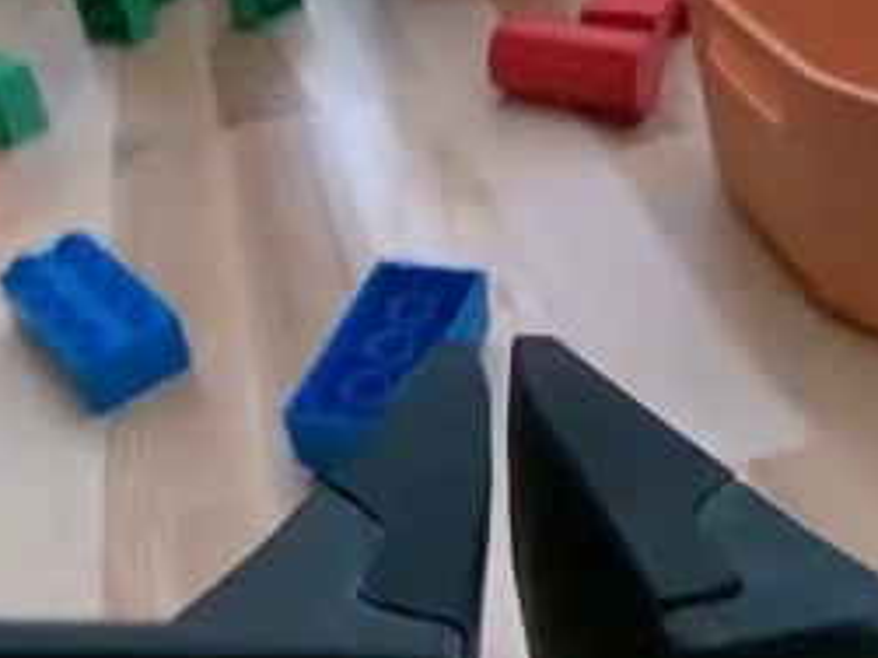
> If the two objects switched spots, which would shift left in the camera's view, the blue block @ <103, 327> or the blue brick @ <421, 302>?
The blue brick.
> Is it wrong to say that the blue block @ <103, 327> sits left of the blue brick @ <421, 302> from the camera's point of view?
No.
